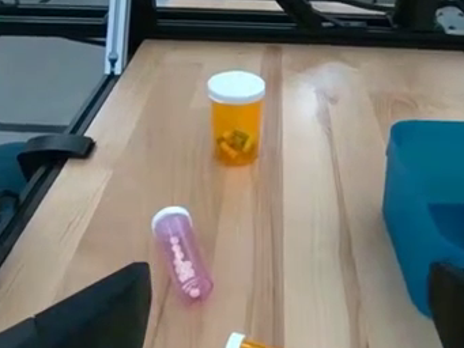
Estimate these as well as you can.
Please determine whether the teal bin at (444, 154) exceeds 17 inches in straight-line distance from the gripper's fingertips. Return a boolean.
False

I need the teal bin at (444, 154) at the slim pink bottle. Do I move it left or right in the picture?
Left

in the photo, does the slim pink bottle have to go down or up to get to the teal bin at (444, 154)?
Up

